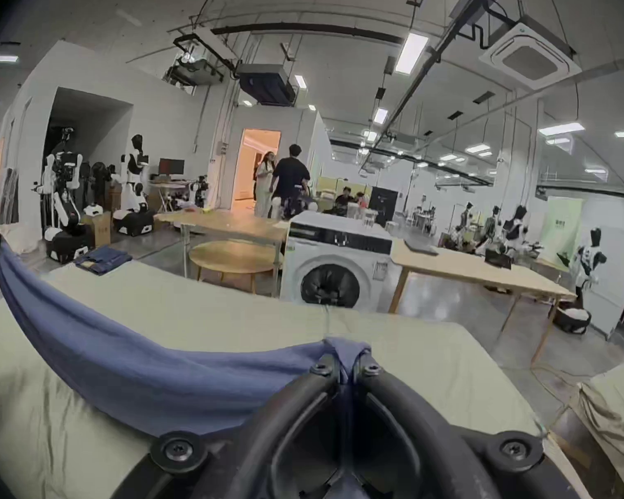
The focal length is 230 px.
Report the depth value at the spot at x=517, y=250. Around 113.5 in.
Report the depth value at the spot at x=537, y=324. Around 79.6 in.
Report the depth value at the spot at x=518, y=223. Around 109.8 in.
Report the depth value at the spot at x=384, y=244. Around 48.6 in.
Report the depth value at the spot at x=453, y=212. Around 245.6 in.
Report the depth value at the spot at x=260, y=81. Around 169.8 in.
